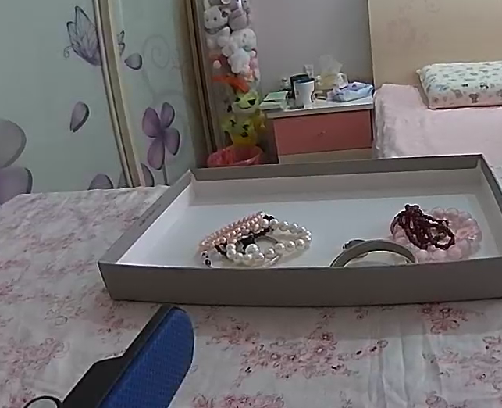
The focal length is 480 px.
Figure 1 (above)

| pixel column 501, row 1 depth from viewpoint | 191cm |
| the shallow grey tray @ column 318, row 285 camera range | 33cm |
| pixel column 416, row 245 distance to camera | 37cm |
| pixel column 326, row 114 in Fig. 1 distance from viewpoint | 205cm |
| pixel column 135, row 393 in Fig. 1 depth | 9cm |
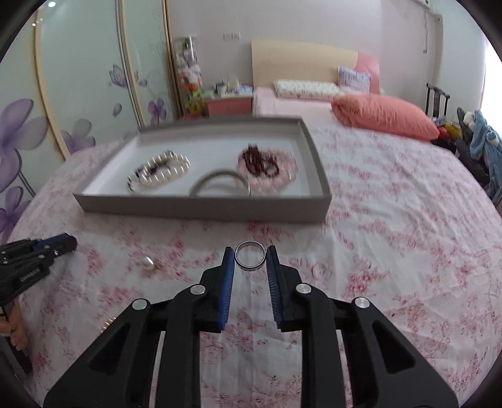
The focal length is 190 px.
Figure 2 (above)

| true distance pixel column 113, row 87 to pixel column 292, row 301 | 153cm |
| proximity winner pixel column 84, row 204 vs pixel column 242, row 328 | pixel column 242, row 328 |
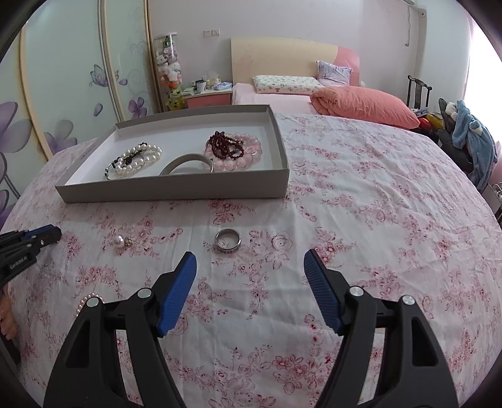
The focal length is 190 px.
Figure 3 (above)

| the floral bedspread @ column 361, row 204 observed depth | 18cm |
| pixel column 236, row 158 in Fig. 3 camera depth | 24cm |
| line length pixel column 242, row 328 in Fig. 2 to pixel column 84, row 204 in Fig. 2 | 25cm |
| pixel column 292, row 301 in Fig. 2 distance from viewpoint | 7cm |
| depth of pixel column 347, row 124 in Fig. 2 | 107cm |
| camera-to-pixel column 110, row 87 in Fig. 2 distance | 87cm |
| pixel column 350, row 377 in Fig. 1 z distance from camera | 27cm |
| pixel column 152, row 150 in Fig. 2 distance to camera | 32cm |
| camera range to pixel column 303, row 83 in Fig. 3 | 151cm |
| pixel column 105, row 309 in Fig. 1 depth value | 38cm |
